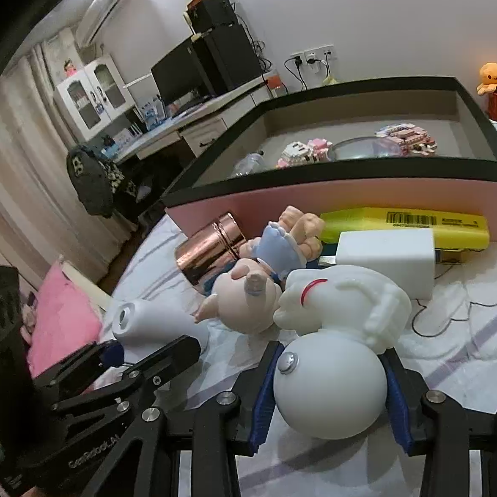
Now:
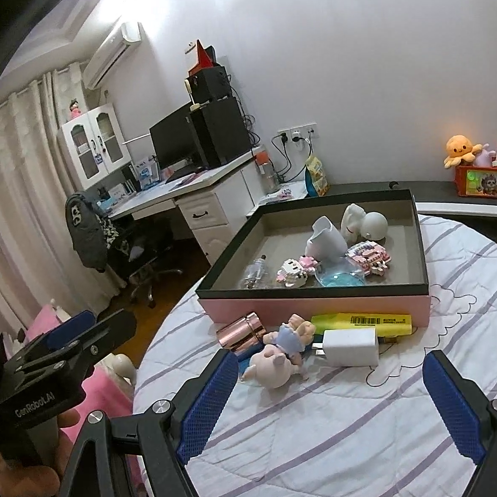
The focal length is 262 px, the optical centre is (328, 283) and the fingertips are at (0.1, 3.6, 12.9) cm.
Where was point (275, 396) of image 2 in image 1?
[256, 347]
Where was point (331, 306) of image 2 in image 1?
[353, 196]
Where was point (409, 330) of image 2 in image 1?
[484, 241]
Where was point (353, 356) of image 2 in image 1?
[392, 279]
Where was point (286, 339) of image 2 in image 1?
[272, 247]
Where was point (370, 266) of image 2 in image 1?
[410, 149]
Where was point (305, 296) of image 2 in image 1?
[311, 179]
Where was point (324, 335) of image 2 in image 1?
[340, 240]
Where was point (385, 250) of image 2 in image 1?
[428, 134]
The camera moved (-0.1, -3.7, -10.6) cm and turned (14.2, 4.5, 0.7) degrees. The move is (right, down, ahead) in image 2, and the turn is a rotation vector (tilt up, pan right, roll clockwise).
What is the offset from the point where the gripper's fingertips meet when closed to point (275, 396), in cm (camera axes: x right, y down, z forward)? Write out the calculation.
Match in image 1: (256, 347)
Lens distortion: large, but it has little effect on this depth
With the camera's turn undone = (256, 347) rotated by (-14.2, -4.5, -0.7) degrees = (226, 426)
Disparity in x = 226 - 275 = -49 px
Pixels from centre = 226 - 328 = -102 px
Depth = (focal length · move right - pixels from centre · move ahead) / disparity = (262 · (-0.1) - (-102) · (-10.6)) / (-49) = (-26.2 - 1081.2) / (-49) = -1107.4 / (-49) = 22.6 cm
Right of the camera ≈ -5.1 cm
Down from the camera ≈ 10.6 cm
From the fingertips = (right, down, depth) - fingertips = (-5.1, 10.6, 22.6) - (0.1, 3.6, 12.9) = (-5.2, 7.0, 9.7) cm
Is that point where the fingertips would close? no
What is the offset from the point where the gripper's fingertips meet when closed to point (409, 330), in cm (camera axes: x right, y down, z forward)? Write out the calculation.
Match in image 1: (484, 241)
Lens distortion: too large to triangulate
Estimated depth ≈ 23.9 cm
Right of the camera ≈ 7.7 cm
Down from the camera ≈ 4.5 cm
From the fingertips = (right, down, depth) - fingertips = (7.7, 4.5, 23.9) - (0.1, 3.6, 12.9) = (7.6, 0.9, 11.0) cm
Is that point where the fingertips would close? no
